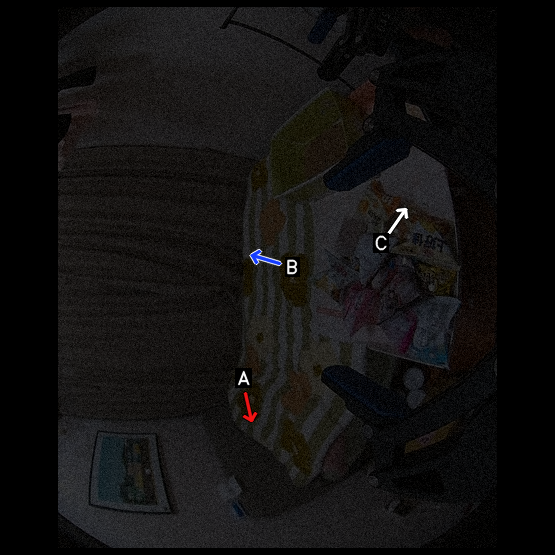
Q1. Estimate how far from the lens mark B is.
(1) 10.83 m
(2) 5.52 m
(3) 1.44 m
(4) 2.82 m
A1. (3)

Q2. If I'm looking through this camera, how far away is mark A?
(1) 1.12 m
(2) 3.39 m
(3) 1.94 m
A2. (1)

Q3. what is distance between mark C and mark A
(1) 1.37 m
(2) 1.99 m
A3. (1)

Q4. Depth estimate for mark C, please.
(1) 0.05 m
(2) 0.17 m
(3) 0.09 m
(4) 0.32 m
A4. (4)

